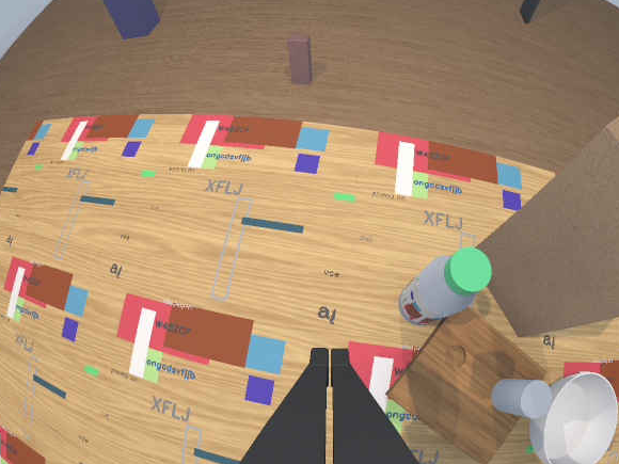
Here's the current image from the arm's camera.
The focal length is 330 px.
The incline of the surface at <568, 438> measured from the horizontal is 0°.
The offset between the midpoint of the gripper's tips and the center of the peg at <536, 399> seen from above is 18 cm.
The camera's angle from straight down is 22°.
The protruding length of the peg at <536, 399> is 6 cm.
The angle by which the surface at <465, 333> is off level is 0°.
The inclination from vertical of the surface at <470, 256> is 90°.
